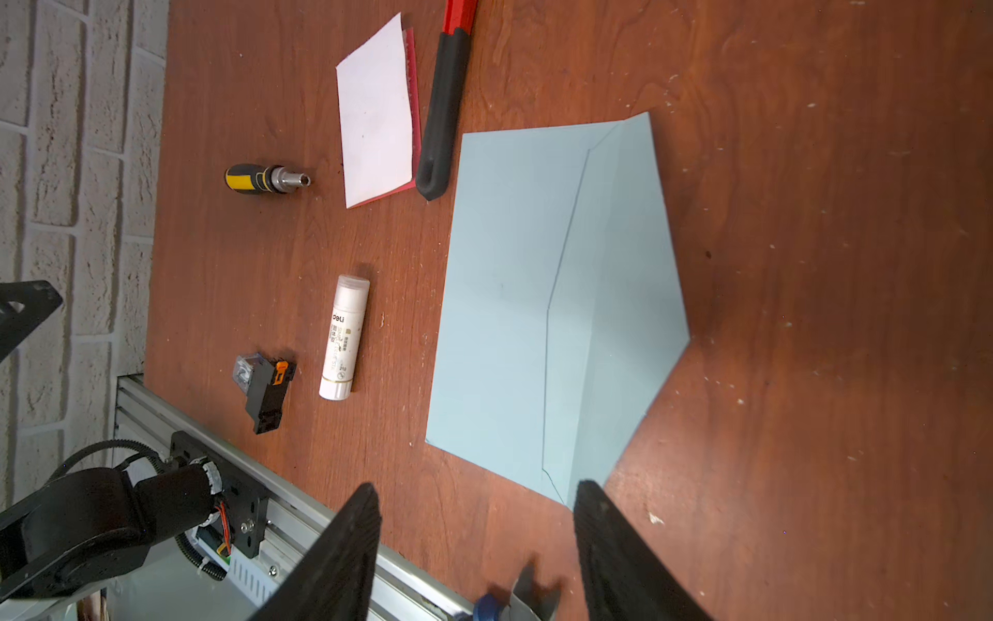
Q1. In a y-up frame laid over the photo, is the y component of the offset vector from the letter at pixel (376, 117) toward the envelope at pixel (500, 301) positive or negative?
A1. Negative

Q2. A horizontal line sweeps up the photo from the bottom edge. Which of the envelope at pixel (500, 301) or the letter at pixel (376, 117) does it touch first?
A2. The envelope

